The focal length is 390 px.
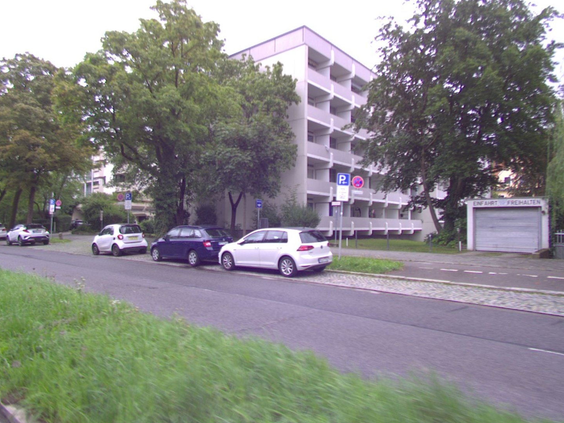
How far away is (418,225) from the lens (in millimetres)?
45231

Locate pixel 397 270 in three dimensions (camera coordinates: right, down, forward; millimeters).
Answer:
(3691, 1825, 12658)

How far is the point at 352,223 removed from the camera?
32904 millimetres

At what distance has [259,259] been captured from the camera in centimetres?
1224

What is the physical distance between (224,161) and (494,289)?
1062 centimetres

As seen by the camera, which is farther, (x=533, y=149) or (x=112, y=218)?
(x=112, y=218)

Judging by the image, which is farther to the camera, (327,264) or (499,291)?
(327,264)

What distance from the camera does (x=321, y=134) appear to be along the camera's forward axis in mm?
31156

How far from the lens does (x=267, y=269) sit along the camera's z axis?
39.8 ft

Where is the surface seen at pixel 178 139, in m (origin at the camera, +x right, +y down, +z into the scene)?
(-5.21, -3.48, 19.21)

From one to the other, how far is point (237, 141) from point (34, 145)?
23576 millimetres

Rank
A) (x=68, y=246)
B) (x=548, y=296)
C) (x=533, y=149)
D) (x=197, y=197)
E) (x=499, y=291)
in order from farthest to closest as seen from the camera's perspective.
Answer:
(x=197, y=197), (x=68, y=246), (x=533, y=149), (x=499, y=291), (x=548, y=296)

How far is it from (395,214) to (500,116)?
2216 cm

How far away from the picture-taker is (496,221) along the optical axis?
805 inches

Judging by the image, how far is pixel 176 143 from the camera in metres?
19.8

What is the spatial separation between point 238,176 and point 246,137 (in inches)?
63.8

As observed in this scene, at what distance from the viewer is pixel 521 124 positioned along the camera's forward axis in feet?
68.8

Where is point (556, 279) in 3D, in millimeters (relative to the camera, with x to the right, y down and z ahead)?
(7134, 1732, 10482)

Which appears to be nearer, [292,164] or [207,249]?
[207,249]

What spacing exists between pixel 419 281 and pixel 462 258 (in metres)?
6.00

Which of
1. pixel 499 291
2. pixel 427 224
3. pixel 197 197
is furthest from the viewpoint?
pixel 427 224

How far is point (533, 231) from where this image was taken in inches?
767

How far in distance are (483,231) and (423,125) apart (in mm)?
7441
